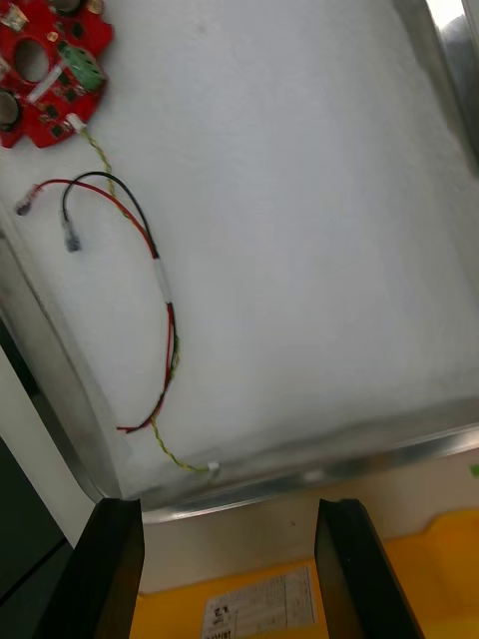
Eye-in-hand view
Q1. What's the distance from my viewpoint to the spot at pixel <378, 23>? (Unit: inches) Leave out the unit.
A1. 6.6

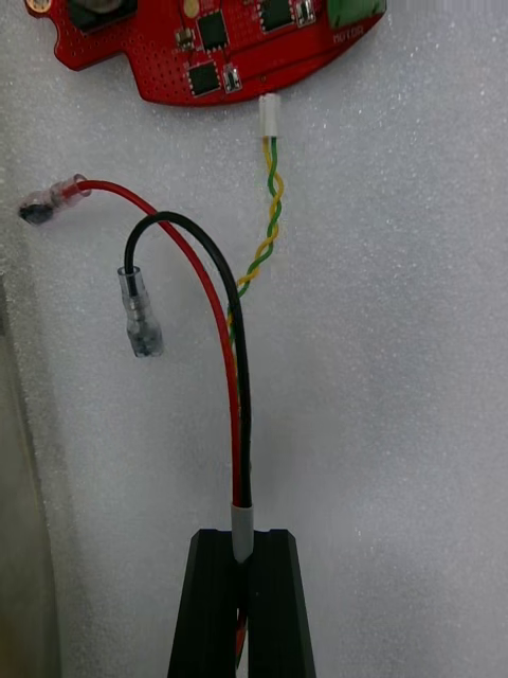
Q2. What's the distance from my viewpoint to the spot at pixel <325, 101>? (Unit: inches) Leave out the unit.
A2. 3.6

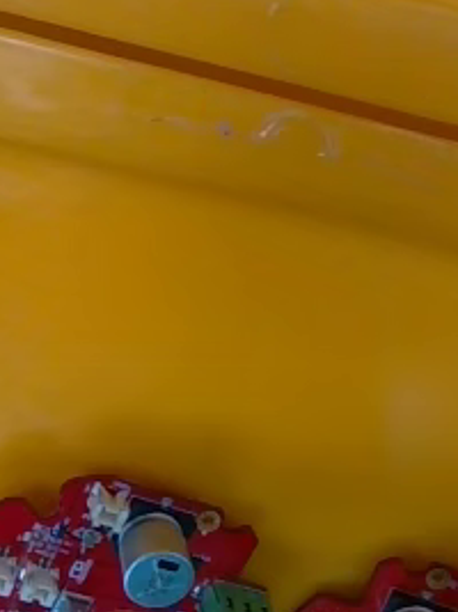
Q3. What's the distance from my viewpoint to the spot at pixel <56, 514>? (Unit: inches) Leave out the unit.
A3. 8.2

